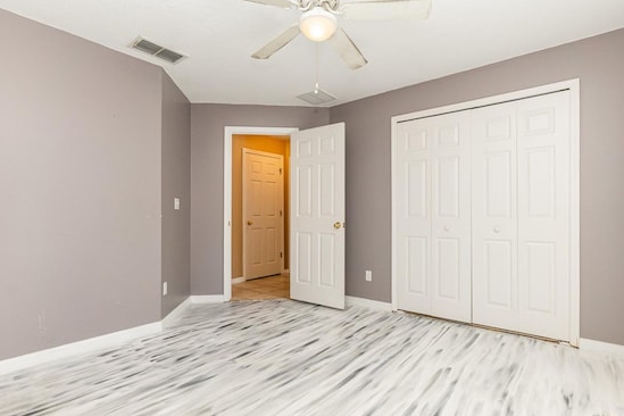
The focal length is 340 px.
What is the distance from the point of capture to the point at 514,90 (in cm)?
309

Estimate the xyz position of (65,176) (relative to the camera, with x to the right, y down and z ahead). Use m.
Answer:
(-1.93, -0.24, 2.74)

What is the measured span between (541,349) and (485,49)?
2.54m

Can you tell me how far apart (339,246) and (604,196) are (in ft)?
8.05

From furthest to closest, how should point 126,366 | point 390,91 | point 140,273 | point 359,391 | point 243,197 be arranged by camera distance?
1. point 243,197
2. point 390,91
3. point 140,273
4. point 126,366
5. point 359,391

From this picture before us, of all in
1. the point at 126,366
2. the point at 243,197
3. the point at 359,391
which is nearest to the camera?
the point at 359,391

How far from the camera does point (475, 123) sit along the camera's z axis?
3.31 m

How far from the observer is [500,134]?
3162mm

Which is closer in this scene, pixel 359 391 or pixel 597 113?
pixel 359 391

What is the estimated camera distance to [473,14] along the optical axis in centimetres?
243

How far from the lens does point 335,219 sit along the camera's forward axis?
13.2ft

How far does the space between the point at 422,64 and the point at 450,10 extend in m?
0.86

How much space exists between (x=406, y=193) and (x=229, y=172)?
220 centimetres

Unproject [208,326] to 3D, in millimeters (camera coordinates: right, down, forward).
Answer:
(-1013, 1171, 3375)

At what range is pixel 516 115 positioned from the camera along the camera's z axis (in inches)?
121

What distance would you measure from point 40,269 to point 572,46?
4.54 meters

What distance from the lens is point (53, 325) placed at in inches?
104

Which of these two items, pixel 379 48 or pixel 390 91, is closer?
pixel 379 48

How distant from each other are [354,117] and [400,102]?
636 mm

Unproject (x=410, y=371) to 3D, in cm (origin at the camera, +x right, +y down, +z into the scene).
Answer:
(70, 115, 238)

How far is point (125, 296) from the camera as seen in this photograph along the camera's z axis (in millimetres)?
3046

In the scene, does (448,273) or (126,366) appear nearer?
(126,366)

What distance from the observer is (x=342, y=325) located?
3.42 metres
